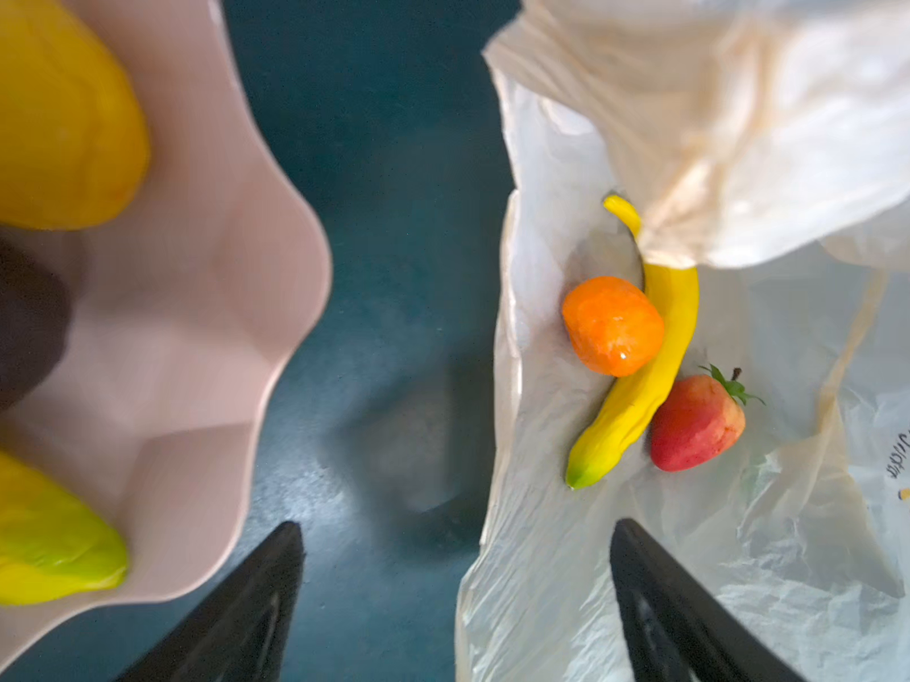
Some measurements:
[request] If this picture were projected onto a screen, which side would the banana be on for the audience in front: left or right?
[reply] Left.
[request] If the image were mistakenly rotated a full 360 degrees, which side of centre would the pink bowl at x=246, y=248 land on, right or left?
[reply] Left.
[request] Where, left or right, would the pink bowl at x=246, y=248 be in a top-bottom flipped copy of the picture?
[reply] Left.
